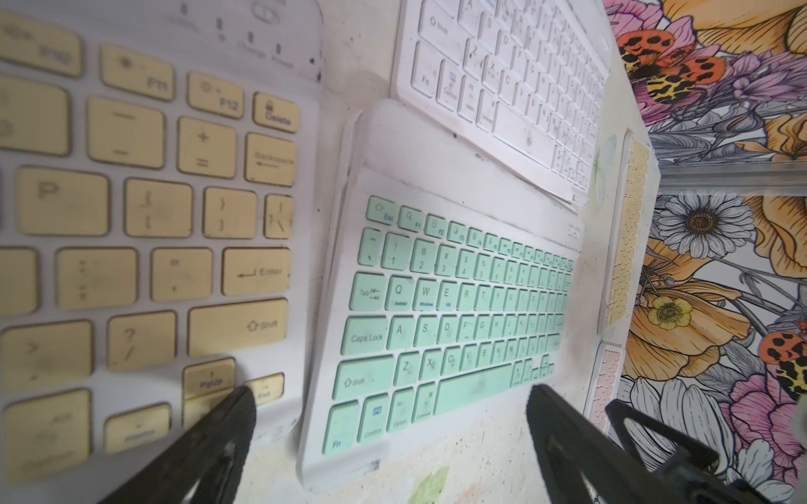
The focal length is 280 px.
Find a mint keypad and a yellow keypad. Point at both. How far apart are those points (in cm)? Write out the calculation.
Mint keypad: pixel (444, 314), depth ≈ 15.9 cm
Yellow keypad: pixel (144, 204), depth ≈ 7.3 cm
Offset across the image ≈ 10.4 cm
Depth offset = 15.9 - 7.3 = 8.6 cm
Total distance = √(offset across the image² + depth offset²) = √(10.4² + 8.6²) = 13.5 cm
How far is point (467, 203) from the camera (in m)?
0.16
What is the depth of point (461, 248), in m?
0.16
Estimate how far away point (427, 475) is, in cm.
17.4
